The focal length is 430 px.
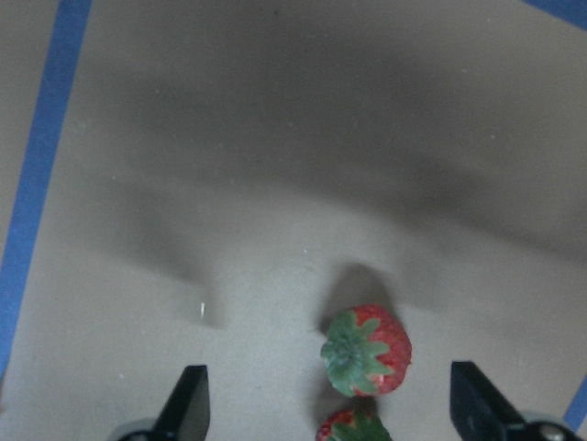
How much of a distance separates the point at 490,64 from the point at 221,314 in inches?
5.33

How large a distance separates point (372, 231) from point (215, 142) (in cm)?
6.7

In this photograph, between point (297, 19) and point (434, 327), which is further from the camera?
point (434, 327)

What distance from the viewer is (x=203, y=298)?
165 millimetres

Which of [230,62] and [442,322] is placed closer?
[230,62]

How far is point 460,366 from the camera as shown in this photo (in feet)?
0.466

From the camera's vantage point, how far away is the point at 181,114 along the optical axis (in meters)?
0.149

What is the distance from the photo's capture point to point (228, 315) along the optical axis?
0.550 feet

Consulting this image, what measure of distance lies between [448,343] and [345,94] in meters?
0.109

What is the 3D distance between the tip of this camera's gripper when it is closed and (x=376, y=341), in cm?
2.7

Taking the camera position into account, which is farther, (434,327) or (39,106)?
(434,327)

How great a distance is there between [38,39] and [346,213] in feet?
0.395

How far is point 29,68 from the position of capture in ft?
0.466

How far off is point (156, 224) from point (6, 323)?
7.1 cm

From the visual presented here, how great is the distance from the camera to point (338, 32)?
0.145 metres

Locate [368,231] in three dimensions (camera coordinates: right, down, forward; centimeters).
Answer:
(2.8, 0.4, 16.3)

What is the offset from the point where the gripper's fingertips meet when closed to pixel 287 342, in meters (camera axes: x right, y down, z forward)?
(-0.015, -0.009, 0.012)

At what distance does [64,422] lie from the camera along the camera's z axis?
6.87 inches

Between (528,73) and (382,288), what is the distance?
0.095 m

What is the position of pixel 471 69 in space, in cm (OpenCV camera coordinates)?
(6.3, -5.4, 15.1)

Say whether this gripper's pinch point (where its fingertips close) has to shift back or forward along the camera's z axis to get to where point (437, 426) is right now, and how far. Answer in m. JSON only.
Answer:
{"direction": "forward", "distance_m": 0.026}

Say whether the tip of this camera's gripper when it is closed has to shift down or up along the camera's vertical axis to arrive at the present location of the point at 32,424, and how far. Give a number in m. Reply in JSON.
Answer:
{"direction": "down", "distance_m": 0.025}

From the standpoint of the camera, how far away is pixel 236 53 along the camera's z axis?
0.145 m

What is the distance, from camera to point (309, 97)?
0.491ft

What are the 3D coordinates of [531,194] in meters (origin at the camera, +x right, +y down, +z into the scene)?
(0.091, -0.011, 0.163)
